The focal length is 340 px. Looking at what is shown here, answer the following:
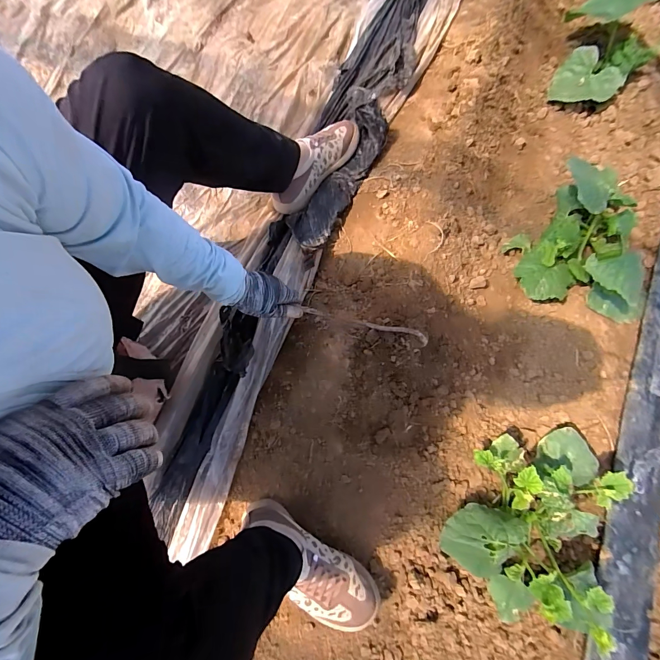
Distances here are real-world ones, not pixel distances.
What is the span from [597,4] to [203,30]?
89.0 centimetres

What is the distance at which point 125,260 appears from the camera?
384mm

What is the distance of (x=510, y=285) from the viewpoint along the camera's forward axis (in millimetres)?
742

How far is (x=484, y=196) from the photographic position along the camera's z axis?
0.770 metres

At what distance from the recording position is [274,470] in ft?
1.977

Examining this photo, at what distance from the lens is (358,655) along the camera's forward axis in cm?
52.2

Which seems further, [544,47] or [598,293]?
[544,47]

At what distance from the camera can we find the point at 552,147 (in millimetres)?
832

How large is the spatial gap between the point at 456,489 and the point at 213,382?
48.8 centimetres

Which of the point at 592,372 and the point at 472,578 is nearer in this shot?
the point at 472,578

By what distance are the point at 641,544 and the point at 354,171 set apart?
0.879 meters

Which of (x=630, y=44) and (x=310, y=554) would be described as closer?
(x=310, y=554)

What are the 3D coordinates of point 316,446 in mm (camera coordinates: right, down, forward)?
(-26, 213, 607)

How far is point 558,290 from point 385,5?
828 millimetres

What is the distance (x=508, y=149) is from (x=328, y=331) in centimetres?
59.6

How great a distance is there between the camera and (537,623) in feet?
1.883

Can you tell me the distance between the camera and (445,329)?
677mm

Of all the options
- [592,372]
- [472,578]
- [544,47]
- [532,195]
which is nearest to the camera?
[472,578]

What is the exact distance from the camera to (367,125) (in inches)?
29.33

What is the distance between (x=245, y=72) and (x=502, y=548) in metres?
1.088

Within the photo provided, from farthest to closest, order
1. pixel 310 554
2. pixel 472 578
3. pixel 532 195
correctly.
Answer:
pixel 532 195, pixel 472 578, pixel 310 554

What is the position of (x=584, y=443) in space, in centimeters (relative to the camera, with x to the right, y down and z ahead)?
(44.3, 20.2, 61.7)

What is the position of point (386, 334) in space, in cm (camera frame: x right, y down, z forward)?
(9.8, 1.1, 61.3)
